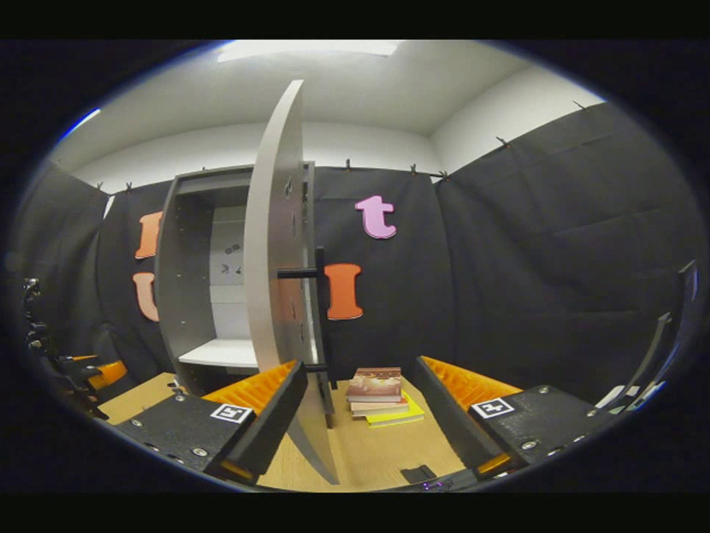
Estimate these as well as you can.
**Question:** What's the as-the-crow-flies distance from point x=347, y=357 to point x=194, y=168 (inches)?
**Answer:** About 68.0 inches apart.

**Question:** What's the depth of point x=417, y=299 in this frame (inches)?
**Answer:** Depth: 42.4 inches.

**Question:** What's the camera's distance to point x=173, y=169 (inches)?
**Answer:** Roughly 47.6 inches.

**Question:** Are the camera and point x=207, y=380 separated by more than 50 inches? Answer yes or no.
**Answer:** No

**Question:** Looking at this photo, what's the depth of point x=506, y=292 (inches)?
**Answer:** Roughly 33.3 inches from the viewpoint.

**Question:** Estimate the camera's range to point x=347, y=357. Report lengths in inches.
**Answer:** That's 39.5 inches.

